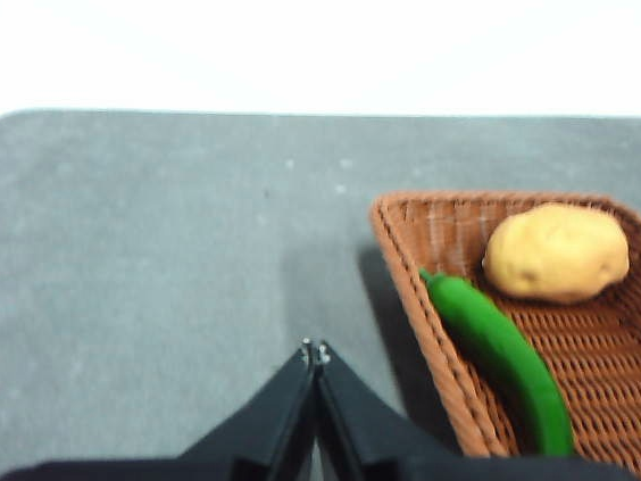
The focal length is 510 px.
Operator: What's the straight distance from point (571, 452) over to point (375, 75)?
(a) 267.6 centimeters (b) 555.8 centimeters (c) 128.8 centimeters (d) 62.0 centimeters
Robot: d
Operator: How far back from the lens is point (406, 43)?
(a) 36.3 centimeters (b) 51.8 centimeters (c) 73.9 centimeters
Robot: c
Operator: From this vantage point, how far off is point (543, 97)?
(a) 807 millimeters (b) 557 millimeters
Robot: a
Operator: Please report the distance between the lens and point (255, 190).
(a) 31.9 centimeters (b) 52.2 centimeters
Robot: b
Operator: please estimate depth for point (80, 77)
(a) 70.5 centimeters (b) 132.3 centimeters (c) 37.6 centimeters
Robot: a
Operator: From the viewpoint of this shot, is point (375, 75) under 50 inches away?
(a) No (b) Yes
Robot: b
